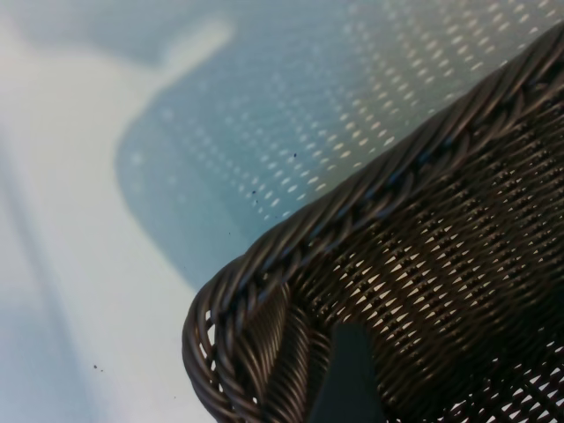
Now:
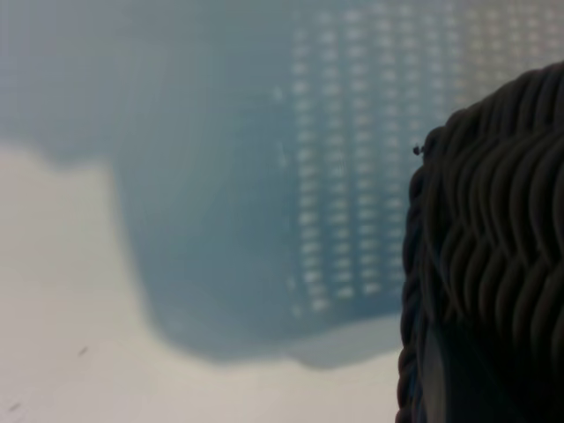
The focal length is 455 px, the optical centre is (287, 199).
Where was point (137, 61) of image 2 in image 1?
out of view
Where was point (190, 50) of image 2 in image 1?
out of view
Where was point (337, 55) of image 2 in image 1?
out of view
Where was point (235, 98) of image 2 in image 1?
out of view
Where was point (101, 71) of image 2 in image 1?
out of view
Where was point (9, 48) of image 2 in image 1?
out of view
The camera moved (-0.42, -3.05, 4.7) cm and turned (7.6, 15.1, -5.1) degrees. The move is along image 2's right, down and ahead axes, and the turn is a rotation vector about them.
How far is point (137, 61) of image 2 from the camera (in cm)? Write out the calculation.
Same point in image 1: out of view, so can't triangulate
Depth ~ 19.4 cm
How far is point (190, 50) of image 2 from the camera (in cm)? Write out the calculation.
Same point in image 1: out of view, so can't triangulate
Depth ~ 20.2 cm
